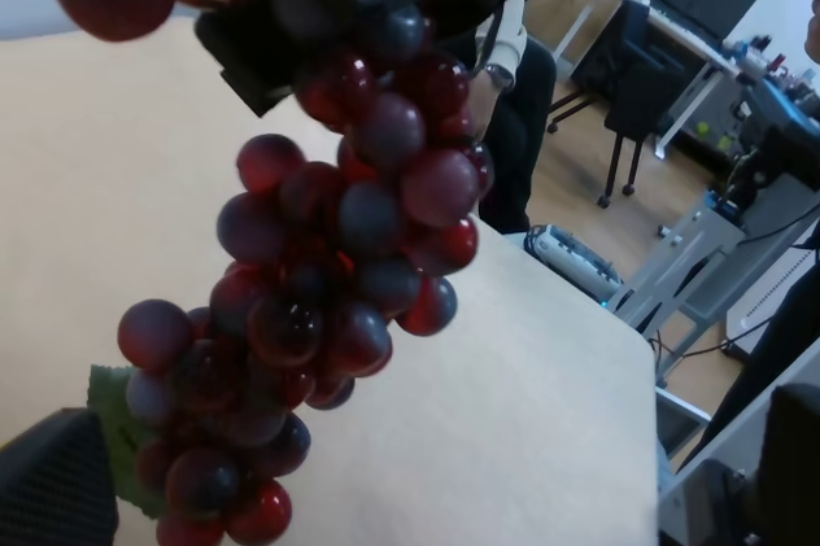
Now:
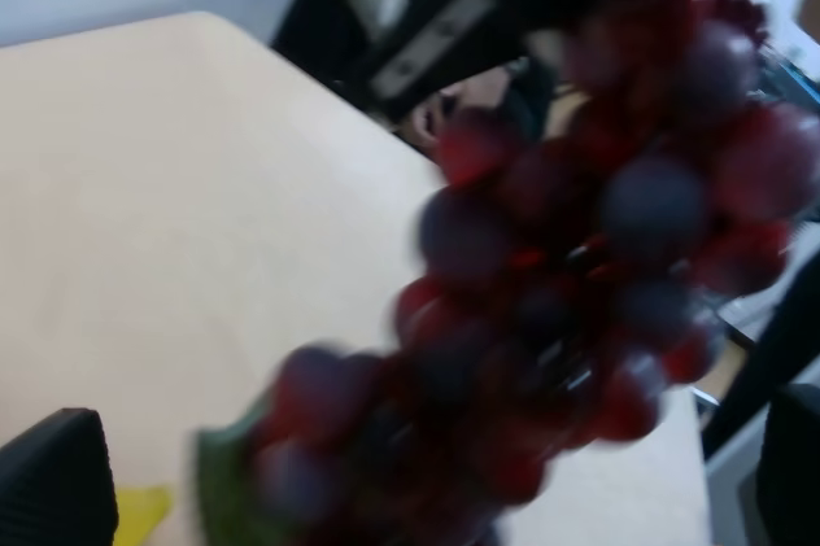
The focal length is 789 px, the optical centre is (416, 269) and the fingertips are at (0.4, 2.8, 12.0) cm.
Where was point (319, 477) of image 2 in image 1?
[157, 393]
